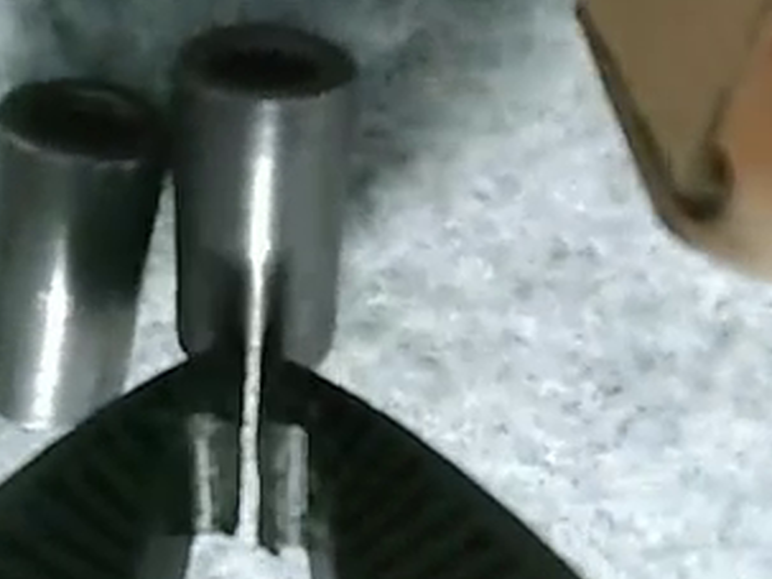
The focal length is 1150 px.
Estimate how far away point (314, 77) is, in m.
0.111
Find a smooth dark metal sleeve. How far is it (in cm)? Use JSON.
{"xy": [77, 156], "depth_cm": 11.1}
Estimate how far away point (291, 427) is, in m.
0.109
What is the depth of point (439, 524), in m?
0.100
